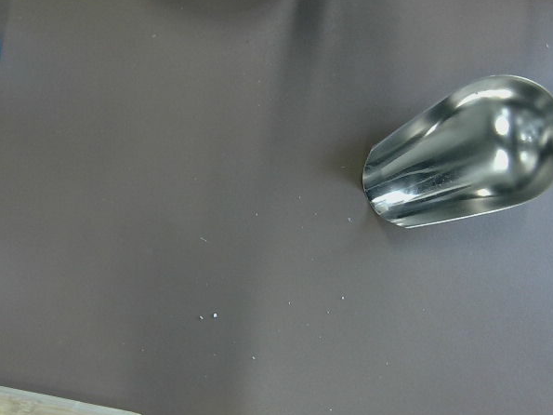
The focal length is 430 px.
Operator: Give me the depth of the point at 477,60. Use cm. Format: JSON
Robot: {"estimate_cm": 35.9}
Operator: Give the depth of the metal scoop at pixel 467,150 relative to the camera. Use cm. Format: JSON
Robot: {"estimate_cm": 32.5}
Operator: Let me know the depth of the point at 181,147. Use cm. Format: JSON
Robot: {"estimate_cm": 35.2}
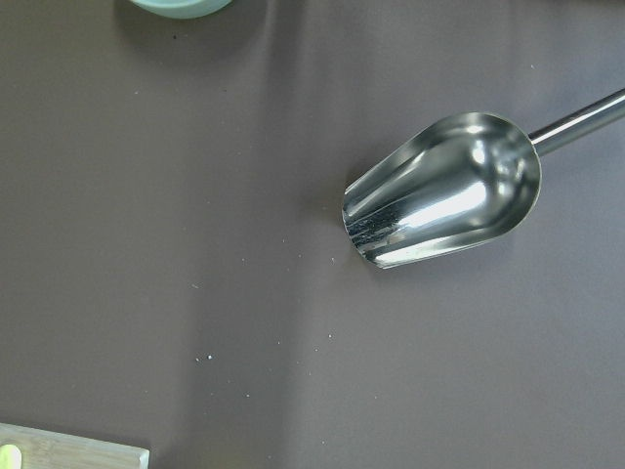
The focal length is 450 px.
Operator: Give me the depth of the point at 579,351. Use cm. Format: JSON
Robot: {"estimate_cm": 35.4}
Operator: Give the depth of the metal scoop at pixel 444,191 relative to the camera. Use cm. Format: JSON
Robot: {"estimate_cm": 34.0}
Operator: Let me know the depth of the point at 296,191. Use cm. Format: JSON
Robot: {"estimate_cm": 37.7}
